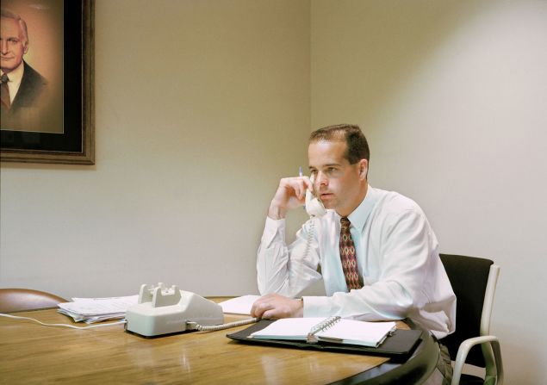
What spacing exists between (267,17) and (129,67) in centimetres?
103

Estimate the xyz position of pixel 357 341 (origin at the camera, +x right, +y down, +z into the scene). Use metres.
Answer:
(0.18, 0.32, 1.12)

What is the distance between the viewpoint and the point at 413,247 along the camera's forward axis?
5.47 ft

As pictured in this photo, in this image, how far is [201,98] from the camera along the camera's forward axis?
9.55 ft

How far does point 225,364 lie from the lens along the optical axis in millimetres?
1048

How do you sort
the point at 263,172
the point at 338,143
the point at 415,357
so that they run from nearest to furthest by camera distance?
the point at 415,357 → the point at 338,143 → the point at 263,172

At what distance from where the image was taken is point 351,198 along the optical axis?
1969mm

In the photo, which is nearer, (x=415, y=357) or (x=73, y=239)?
(x=415, y=357)

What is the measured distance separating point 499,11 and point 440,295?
1474 mm

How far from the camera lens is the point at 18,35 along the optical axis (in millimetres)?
2240

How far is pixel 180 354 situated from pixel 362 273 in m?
0.93

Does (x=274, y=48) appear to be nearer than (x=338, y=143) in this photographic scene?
No

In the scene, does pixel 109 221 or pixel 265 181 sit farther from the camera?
pixel 265 181

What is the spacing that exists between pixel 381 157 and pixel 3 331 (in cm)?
221

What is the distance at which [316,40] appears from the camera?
3469 mm

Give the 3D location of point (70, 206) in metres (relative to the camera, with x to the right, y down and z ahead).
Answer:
(-0.94, 0.06, 2.42)

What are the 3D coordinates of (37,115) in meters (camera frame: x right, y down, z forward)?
(-1.05, -0.34, 2.34)

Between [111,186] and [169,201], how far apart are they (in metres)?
0.33

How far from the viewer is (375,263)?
1863 millimetres

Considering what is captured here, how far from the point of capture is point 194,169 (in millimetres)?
2877

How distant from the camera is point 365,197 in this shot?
196cm

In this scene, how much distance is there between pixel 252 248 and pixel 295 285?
3.69 feet

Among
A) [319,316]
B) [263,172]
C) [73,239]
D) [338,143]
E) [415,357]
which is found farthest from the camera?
[263,172]
